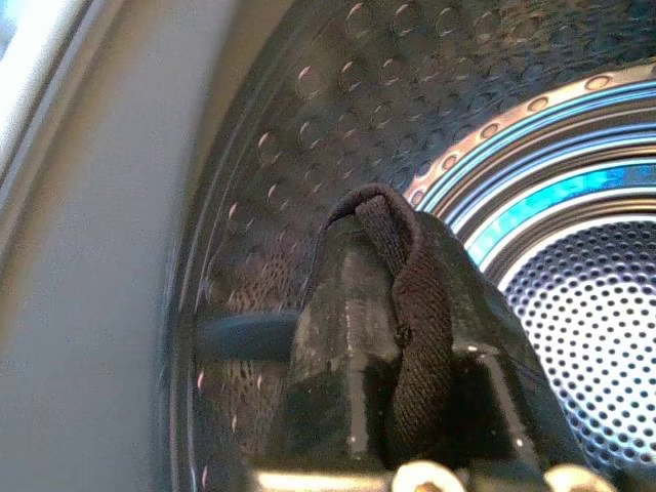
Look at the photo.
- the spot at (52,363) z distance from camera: 0.137 m
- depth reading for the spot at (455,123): 0.482 m
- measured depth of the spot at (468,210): 0.551 m
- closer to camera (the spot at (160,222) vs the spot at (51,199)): The spot at (51,199)
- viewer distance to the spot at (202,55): 0.173 m
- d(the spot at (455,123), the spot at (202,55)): 0.372 m
